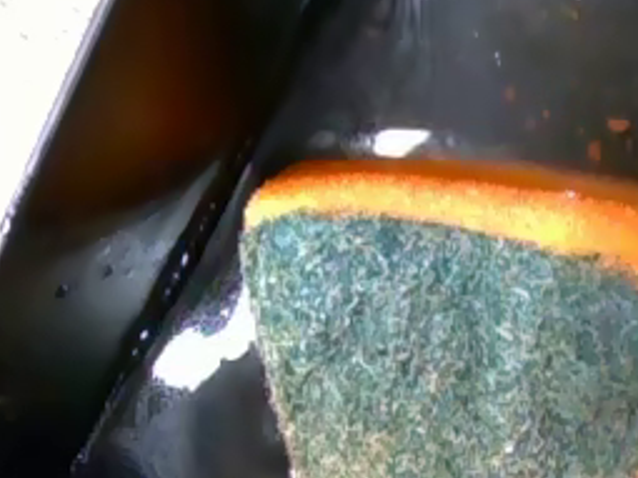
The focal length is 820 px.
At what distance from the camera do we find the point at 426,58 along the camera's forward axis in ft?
0.361

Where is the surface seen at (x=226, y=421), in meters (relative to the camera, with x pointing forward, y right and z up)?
(0.131, -0.014, -0.029)

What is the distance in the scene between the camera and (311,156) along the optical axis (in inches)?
4.59

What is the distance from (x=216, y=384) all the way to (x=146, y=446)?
0.059 ft

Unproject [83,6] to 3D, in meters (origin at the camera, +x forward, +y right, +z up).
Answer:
(0.128, -0.033, 0.034)

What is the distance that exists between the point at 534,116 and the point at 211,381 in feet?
0.211

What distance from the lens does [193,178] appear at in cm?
11.7

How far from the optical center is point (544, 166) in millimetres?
105

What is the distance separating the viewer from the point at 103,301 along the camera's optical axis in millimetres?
123

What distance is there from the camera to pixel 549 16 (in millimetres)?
103

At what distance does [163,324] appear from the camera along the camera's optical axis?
0.427 ft

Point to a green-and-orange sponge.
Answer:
(474, 416)

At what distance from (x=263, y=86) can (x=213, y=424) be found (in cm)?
5.4

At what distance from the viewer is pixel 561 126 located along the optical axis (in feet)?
0.343
